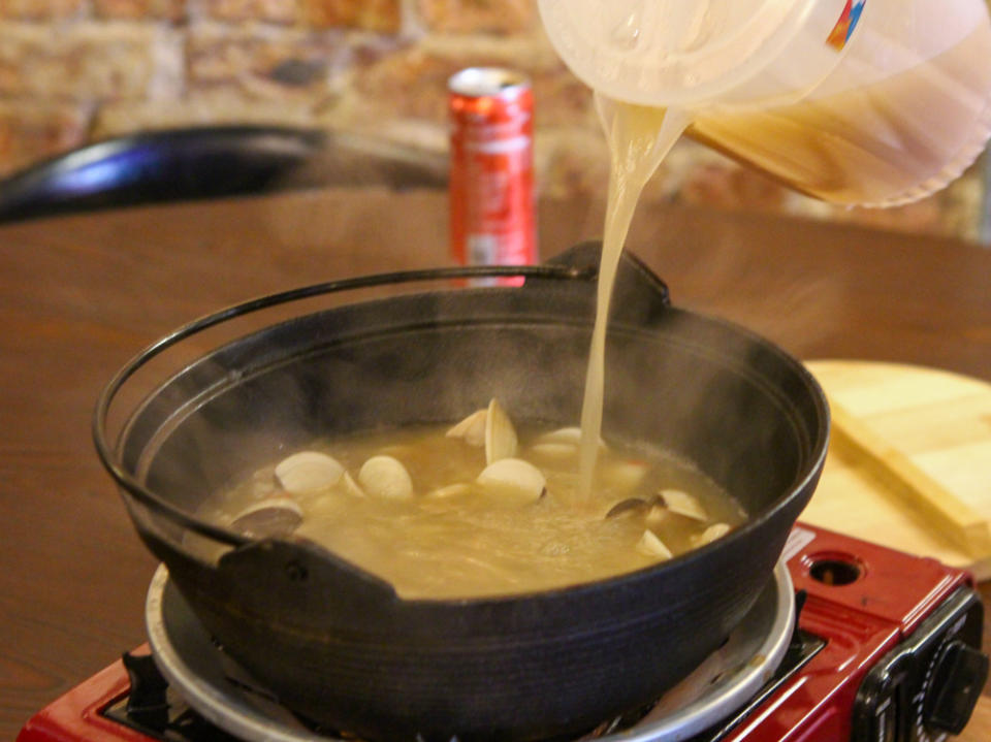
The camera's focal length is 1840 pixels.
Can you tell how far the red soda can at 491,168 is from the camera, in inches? 42.4in.
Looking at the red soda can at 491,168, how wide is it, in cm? 4.7cm.
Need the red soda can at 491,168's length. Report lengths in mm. 126mm.
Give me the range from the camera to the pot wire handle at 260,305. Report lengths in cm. 75.4cm.
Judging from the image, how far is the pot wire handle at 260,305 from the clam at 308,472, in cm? 9.2cm.
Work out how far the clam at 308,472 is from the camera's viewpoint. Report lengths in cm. 81.1cm.
